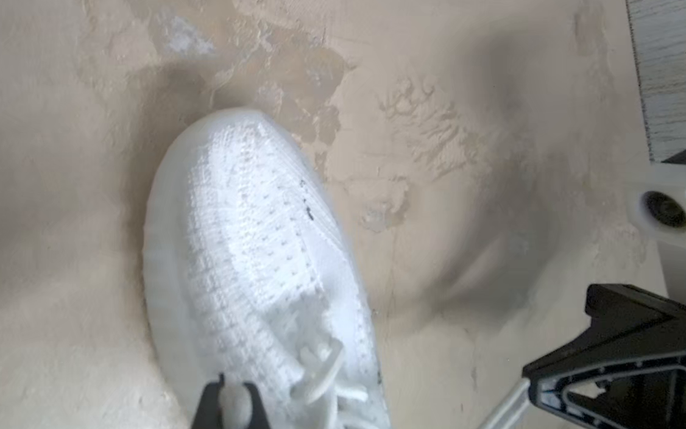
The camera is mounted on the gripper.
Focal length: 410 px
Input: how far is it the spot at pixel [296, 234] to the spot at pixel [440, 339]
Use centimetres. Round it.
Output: Estimated: 16 centimetres.
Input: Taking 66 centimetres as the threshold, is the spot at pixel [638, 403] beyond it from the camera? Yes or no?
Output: no
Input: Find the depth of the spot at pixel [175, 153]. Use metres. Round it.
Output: 0.13 metres, roughly.
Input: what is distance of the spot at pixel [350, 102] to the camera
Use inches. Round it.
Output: I'd estimate 9 inches.
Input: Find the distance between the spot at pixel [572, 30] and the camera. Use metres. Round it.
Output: It's 0.43 metres away.
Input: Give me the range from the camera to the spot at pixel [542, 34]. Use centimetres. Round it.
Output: The camera is 38 centimetres from the spot at pixel [542, 34].
